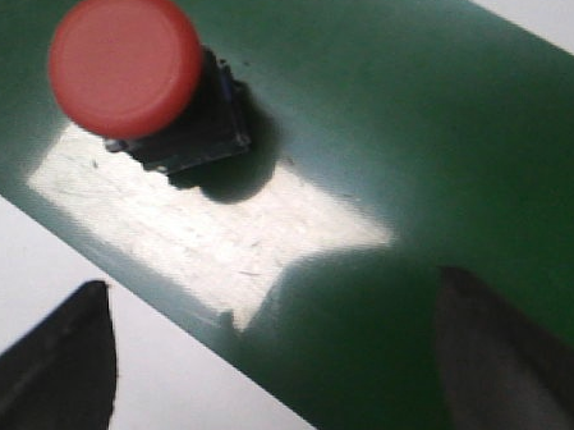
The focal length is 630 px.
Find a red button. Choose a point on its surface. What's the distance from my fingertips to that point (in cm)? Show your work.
Where the fingertips would meet: at (284, 323), depth ≈ 11.7 cm
Red button: at (125, 49), depth ≈ 11.2 cm
Forward = object depth − fingertip depth = 11.2 − 11.7 = -0.5 cm
Right of the fingertips ≈ -2.8 cm
Down from the fingertips ≈ -5.0 cm
Total distance = √(forward² + right² + down²) = √((-0.5)² + (-2.8)² + (-5.0)²) = 5.8 cm
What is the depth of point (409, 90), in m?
0.213
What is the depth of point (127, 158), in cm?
22.3
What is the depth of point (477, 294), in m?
0.100
